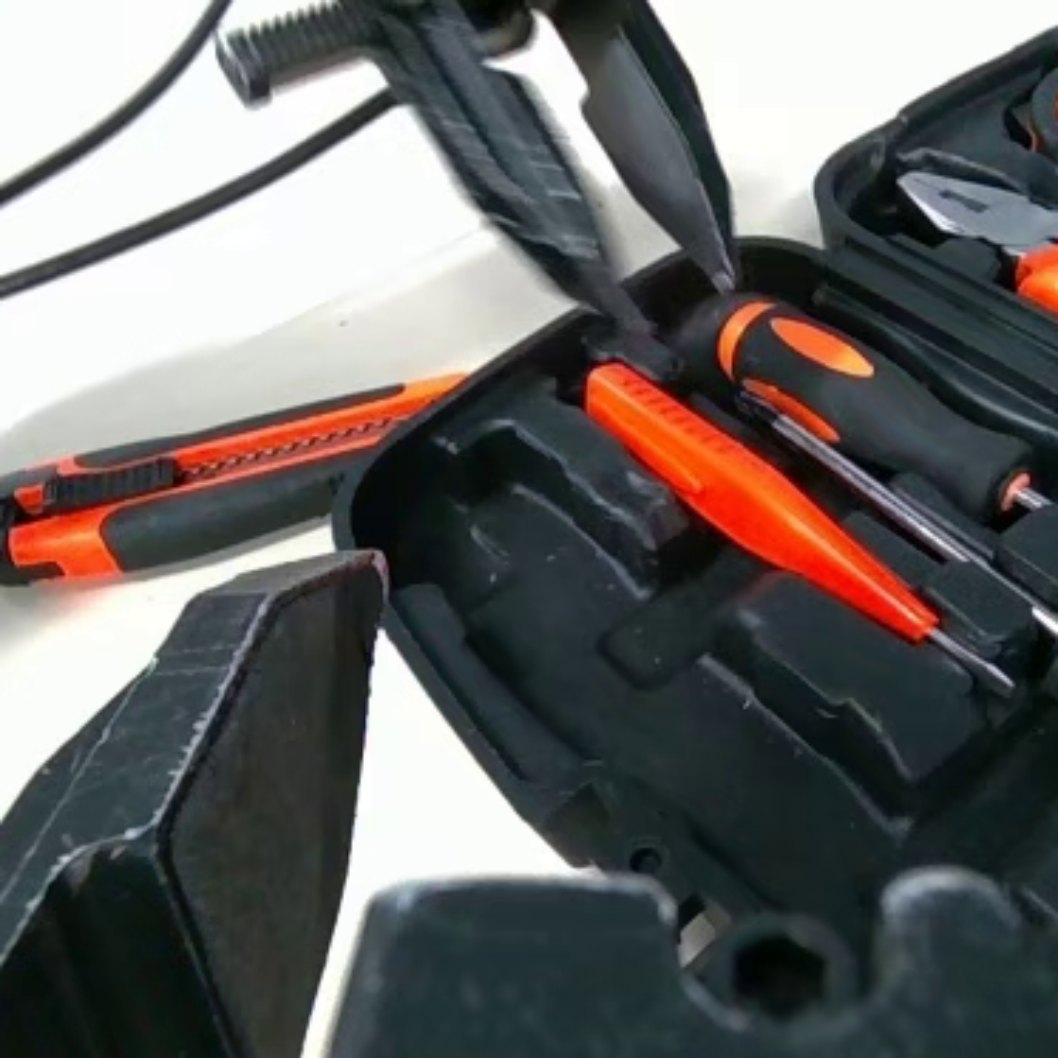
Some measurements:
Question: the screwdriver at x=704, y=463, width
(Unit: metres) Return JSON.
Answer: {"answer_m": 0.014}

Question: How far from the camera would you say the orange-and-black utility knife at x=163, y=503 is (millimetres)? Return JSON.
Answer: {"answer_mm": 271}

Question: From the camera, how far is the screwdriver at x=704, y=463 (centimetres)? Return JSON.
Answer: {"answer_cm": 23.9}

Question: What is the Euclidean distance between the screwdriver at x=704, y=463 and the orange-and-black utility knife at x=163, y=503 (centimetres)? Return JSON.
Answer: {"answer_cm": 13.2}

